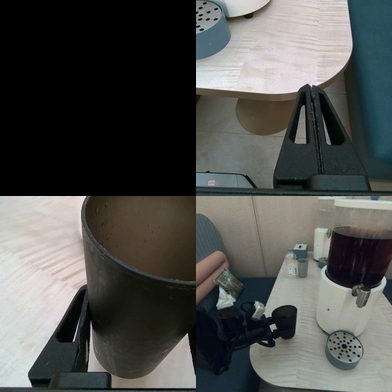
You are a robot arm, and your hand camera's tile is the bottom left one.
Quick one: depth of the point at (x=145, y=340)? About 11 centimeters.
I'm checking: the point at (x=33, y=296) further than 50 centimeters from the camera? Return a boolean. False
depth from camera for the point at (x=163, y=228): About 14 centimeters.
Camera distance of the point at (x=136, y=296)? About 8 centimeters.
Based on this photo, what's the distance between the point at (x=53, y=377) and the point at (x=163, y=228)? About 13 centimeters.
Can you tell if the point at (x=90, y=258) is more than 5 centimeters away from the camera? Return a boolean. True
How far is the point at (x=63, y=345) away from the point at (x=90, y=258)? About 5 centimeters.
